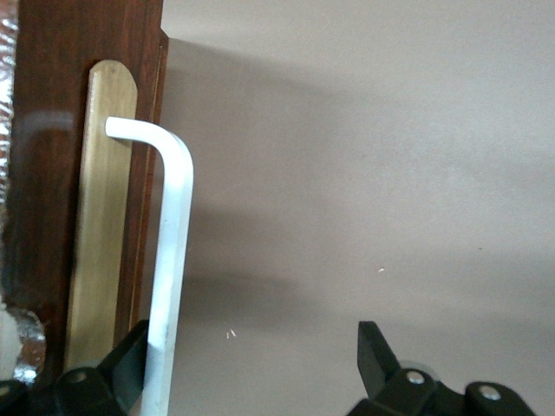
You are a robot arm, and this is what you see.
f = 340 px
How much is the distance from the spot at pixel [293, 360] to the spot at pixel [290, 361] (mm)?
3 mm
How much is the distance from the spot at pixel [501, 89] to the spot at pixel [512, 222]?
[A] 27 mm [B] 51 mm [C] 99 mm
[C] 99 mm
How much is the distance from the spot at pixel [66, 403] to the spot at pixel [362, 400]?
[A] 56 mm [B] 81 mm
[B] 81 mm
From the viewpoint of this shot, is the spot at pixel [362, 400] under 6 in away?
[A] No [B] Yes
[B] Yes
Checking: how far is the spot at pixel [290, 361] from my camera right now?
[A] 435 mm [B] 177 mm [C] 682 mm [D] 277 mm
[D] 277 mm
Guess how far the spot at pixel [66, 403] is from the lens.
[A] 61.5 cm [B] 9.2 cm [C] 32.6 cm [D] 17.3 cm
[B] 9.2 cm
